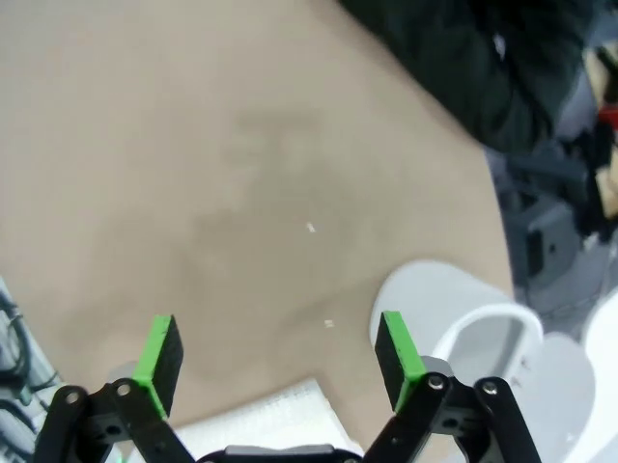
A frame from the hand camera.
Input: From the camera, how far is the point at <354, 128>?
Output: roughly 33.7 cm
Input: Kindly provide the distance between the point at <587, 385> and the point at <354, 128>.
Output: roughly 31.3 cm
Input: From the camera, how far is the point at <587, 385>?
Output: roughly 18.7 cm
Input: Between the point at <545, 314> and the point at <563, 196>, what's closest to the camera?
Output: the point at <563, 196>
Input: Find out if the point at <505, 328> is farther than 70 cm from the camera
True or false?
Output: false
